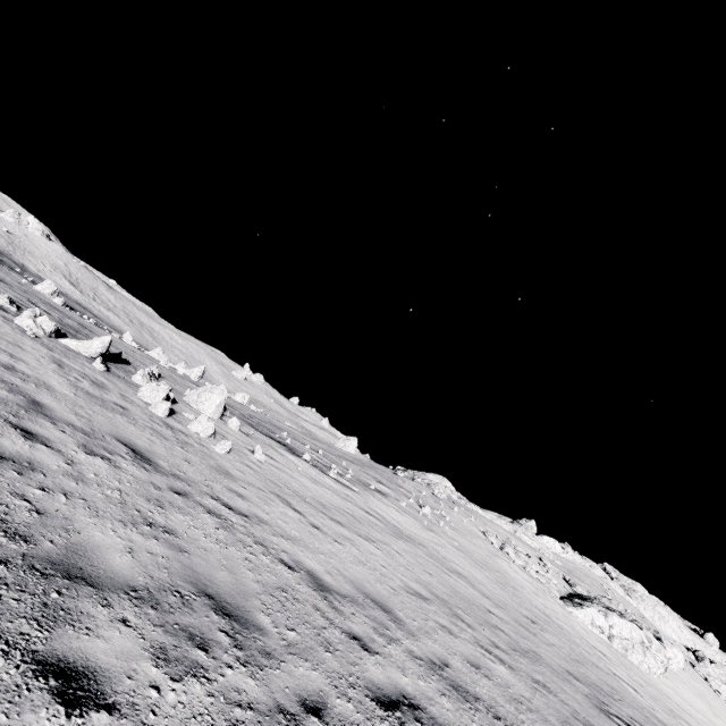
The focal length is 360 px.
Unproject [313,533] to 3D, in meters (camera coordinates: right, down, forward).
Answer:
(-1.22, 4.21, 8.95)

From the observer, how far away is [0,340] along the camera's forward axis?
8492mm

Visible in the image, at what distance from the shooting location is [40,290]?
26734mm

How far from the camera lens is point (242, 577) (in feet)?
17.1

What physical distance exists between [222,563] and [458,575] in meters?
13.2

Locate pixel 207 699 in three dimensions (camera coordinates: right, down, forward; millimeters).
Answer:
(-1329, 2867, 3094)

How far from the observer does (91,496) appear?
15.8 feet

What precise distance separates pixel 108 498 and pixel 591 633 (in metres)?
32.1

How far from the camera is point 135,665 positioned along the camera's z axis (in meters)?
2.99

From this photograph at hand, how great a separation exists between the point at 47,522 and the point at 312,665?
3.41m

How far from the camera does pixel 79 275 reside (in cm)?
6531

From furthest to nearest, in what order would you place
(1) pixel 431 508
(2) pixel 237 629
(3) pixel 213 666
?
(1) pixel 431 508
(2) pixel 237 629
(3) pixel 213 666

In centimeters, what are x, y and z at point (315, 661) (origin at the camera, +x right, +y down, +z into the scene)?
(-58, 367, 446)

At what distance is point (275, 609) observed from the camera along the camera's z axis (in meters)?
4.97

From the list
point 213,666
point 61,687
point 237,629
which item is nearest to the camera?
point 61,687

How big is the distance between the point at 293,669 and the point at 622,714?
14.8 meters

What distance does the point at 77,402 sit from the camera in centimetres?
774

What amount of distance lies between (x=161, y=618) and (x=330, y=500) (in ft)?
33.2

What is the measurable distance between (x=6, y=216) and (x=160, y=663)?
86570mm

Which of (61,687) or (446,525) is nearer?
(61,687)

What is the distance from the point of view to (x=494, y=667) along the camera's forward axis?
8.13m

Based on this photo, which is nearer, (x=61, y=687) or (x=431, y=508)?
(x=61, y=687)

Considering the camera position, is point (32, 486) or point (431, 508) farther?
point (431, 508)
